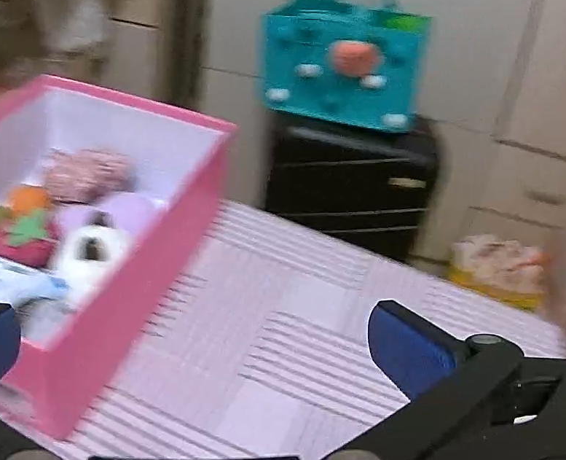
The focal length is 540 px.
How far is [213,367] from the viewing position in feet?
1.311

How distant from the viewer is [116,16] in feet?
4.200

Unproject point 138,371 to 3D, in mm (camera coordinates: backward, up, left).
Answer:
(-380, -105, 103)

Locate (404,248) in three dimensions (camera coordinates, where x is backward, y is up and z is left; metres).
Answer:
(-1.115, -0.040, -0.254)

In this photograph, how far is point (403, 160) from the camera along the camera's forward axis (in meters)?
0.997

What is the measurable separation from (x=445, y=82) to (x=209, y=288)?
85.5 cm

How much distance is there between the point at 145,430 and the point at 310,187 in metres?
0.760

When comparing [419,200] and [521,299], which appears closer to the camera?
[419,200]

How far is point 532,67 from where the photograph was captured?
3.433ft

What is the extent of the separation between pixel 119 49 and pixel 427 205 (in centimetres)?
88.1

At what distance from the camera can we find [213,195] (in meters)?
0.467

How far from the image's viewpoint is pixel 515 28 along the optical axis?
1007mm

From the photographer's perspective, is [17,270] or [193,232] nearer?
[17,270]

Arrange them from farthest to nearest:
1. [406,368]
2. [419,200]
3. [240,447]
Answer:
[419,200], [240,447], [406,368]

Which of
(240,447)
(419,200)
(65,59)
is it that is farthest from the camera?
(65,59)

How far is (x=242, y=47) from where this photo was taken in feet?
3.790

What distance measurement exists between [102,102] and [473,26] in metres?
0.842

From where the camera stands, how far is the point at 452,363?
96 millimetres

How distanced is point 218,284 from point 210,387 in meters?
0.108

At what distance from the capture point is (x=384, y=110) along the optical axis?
982 millimetres

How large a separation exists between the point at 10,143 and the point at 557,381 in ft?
1.627

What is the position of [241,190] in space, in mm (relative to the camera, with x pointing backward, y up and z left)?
(-1387, 100, 106)

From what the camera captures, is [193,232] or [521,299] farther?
[521,299]
